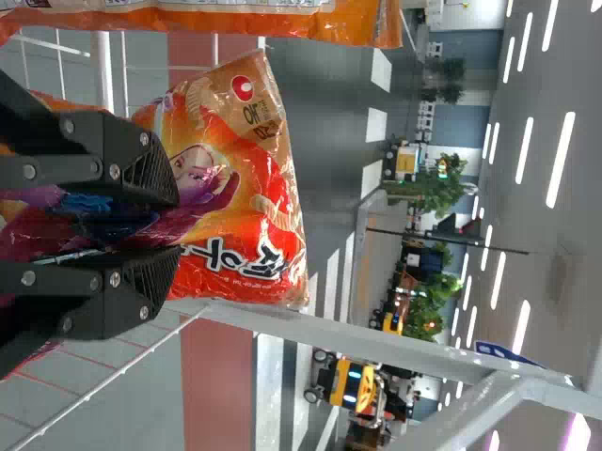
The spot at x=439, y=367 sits 0.232 meters from the camera.
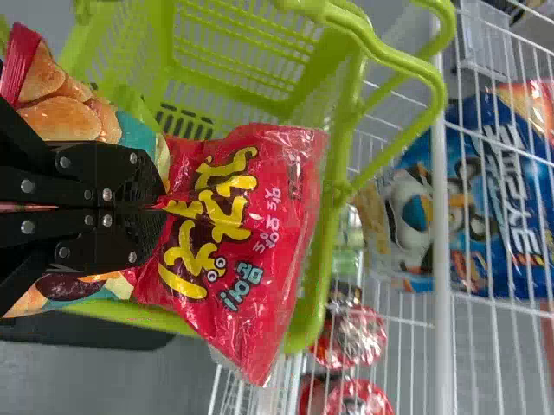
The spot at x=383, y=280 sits 0.556 meters from the camera.
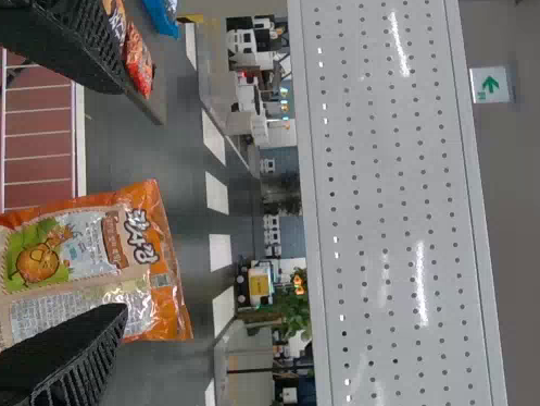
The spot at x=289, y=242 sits 9.168 meters from the camera.
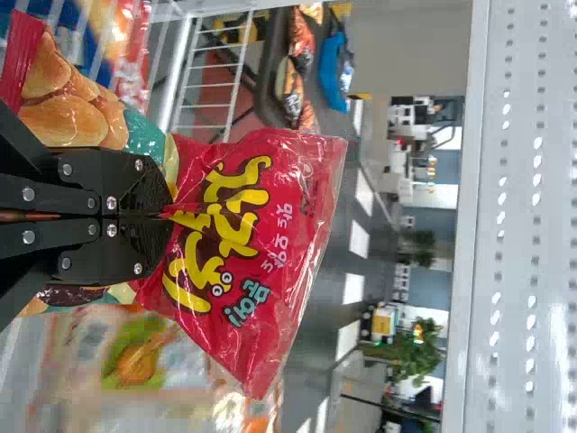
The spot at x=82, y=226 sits 0.115 meters from the camera.
